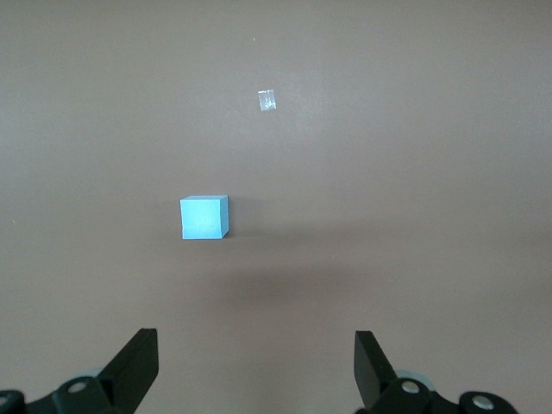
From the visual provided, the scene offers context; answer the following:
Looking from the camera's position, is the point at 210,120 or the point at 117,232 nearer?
the point at 210,120

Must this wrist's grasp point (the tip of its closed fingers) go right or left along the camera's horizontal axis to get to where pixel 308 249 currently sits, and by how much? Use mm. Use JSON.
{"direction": "right", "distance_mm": 60}

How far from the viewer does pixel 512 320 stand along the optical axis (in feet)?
1.91

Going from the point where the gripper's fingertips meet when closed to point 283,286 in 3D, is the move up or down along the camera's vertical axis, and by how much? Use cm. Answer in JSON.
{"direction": "down", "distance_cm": 7.0}

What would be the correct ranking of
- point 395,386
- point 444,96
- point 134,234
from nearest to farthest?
point 395,386
point 444,96
point 134,234

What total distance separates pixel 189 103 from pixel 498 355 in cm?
68.9

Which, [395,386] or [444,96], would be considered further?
[444,96]

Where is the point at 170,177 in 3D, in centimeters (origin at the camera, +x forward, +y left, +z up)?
(55.0, 17.8, 5.5)

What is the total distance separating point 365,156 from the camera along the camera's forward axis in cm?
53.5

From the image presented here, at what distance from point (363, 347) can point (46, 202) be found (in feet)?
2.00

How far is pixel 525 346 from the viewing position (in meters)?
0.59

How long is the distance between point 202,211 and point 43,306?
1.212 ft

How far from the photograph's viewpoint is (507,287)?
57.1cm

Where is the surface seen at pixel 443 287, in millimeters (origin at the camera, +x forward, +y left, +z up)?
(573, -285, -133)

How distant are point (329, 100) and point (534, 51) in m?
0.31

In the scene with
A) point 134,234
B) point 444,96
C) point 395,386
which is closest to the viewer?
point 395,386

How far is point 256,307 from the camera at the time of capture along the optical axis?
588mm

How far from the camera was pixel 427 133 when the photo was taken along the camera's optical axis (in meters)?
0.53

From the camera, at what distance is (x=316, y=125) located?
528 millimetres

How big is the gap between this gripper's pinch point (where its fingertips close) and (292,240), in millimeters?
402

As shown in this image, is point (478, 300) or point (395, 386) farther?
point (478, 300)

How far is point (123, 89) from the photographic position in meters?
0.53

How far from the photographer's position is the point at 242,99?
1.717ft

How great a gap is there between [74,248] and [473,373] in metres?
0.75

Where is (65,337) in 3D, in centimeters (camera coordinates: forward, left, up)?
(60.8, 39.2, -23.3)

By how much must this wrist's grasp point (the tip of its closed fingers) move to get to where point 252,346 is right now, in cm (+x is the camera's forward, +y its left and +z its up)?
(43.8, 3.7, -18.3)

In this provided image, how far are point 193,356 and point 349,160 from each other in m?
0.45
